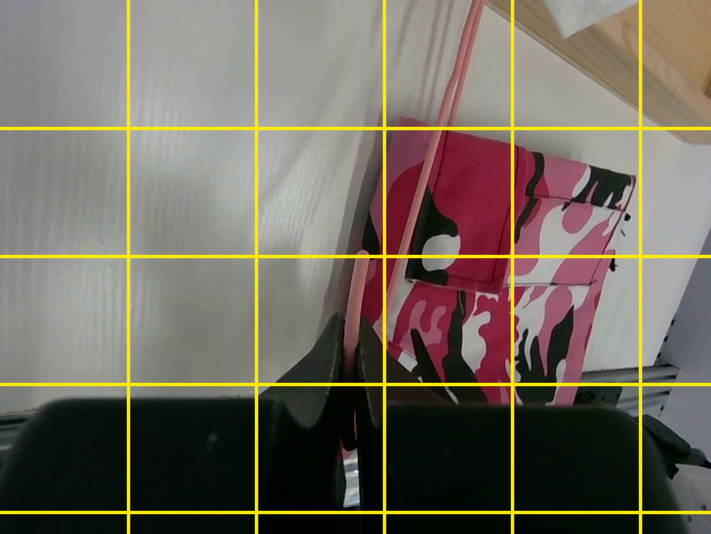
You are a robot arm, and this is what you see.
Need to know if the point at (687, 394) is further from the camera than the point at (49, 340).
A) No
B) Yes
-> B
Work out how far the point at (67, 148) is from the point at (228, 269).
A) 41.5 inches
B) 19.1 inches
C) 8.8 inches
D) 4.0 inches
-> D
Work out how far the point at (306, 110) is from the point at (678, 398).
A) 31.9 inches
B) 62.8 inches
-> A
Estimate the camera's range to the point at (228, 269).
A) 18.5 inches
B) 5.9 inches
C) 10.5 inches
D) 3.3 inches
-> C
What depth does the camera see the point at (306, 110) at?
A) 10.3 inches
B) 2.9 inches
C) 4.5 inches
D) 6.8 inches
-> A
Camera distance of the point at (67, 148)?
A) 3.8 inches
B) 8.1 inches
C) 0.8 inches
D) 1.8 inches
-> B
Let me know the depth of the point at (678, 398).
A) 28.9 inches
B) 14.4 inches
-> A
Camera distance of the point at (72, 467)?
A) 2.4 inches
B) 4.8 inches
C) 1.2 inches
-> C
